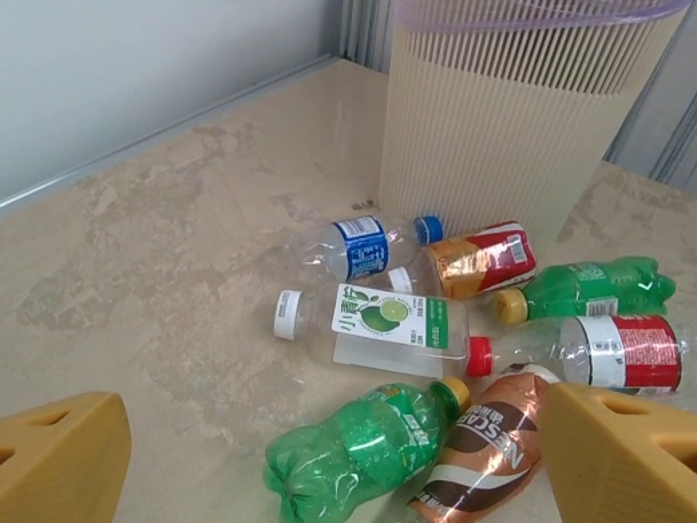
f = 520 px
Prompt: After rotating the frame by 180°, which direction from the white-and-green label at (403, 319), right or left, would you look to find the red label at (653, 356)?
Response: Left

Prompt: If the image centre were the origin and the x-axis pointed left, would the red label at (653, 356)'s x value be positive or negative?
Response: Negative

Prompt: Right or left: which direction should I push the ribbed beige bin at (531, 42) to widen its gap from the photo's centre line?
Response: Right

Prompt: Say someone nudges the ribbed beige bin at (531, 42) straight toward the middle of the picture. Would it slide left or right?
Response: Left

